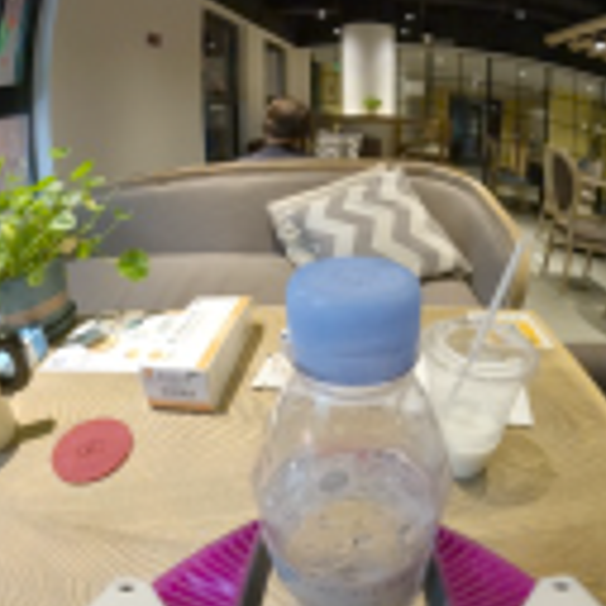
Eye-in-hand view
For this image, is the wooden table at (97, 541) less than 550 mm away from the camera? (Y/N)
Y
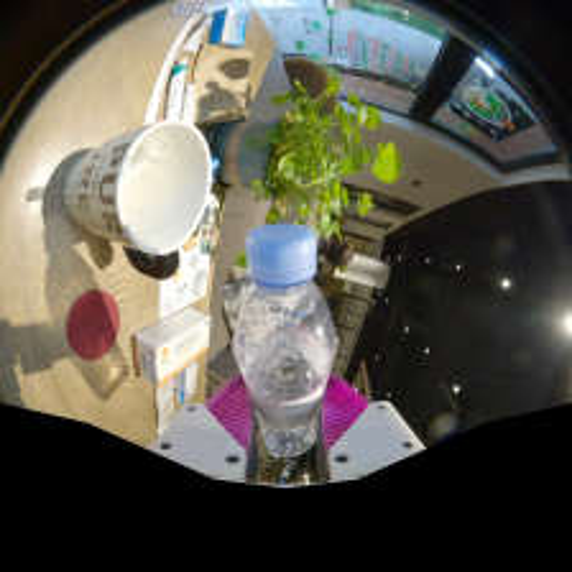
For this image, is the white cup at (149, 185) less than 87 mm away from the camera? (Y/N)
N
